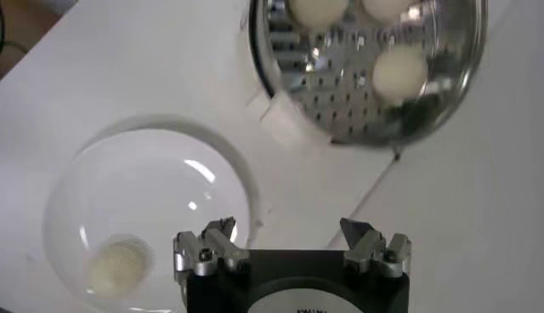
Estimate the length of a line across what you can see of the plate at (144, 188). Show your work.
True size ≈ 31.3 cm
Edge pixels: (73, 294), (210, 147)
Size in the image = √((210 − 73)² + (294 − 147)²) = 201 px
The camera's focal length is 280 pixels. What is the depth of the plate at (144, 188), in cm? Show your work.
Depth = focal length × true size / size in the image = 280 × 31.3 / 201 = 43.6 cm
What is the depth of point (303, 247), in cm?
56.9
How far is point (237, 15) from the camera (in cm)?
47.0
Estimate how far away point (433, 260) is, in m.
0.436
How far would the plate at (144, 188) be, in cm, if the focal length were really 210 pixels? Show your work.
Depth = focal length × true size / size in the image = 210 × 31.3 / 201 = 32.7 cm
